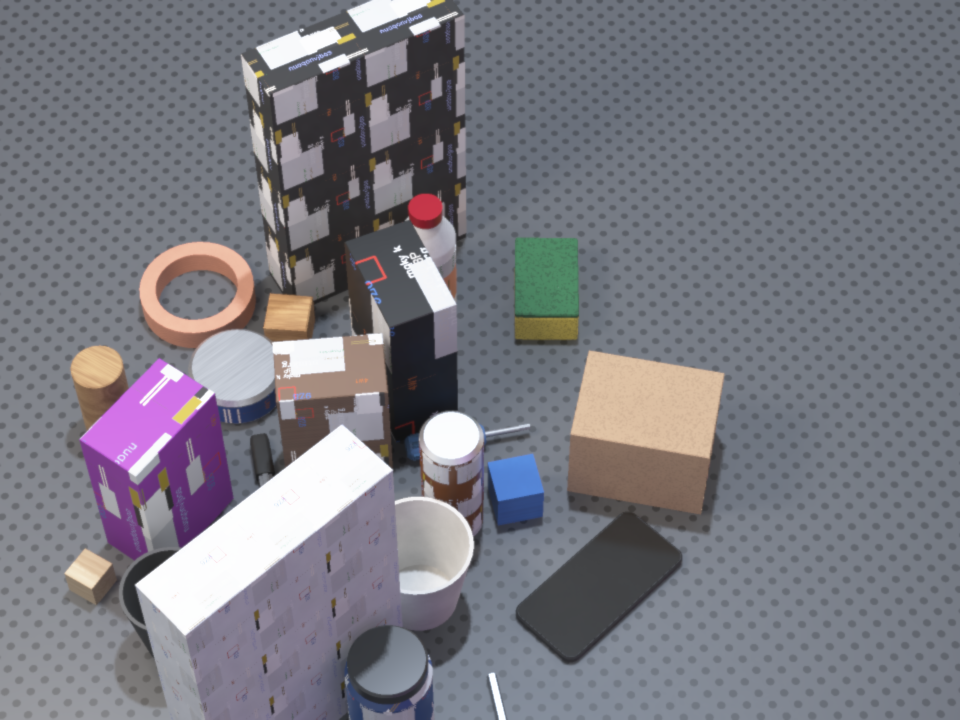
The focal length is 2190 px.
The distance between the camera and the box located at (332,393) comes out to 1.8 m.
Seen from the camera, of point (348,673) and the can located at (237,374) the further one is the can located at (237,374).
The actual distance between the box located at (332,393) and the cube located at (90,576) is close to 0.3 m.
